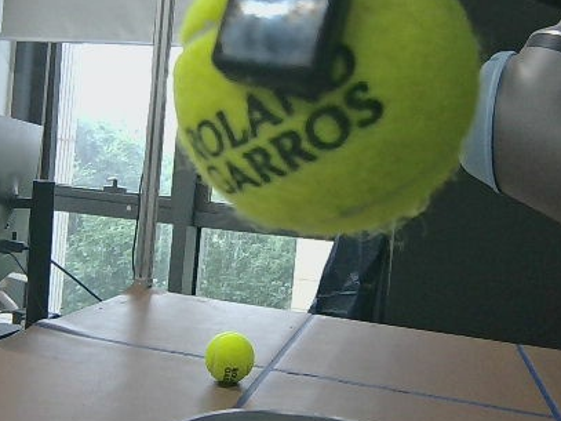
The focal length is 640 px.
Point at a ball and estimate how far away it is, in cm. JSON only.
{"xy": [229, 356], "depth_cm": 85.3}
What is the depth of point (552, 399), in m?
0.920
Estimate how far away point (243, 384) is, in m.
0.872
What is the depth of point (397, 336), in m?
1.214
